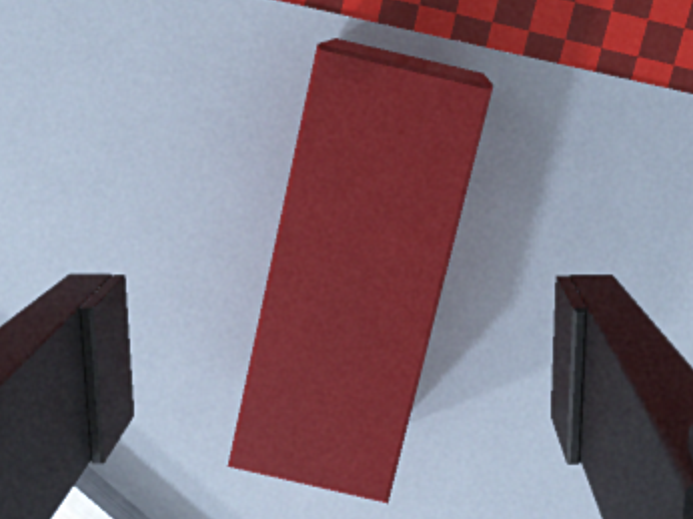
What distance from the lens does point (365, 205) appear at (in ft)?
0.62

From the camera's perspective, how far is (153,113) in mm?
226

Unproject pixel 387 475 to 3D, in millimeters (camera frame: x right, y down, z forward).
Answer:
(9, 46, 204)

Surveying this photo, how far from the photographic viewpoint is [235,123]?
0.22 m

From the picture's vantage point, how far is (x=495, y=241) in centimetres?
22.6

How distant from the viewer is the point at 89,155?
0.23m

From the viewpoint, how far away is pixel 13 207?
0.771 feet

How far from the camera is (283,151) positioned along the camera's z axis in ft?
0.74

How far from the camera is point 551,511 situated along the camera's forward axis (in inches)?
9.60
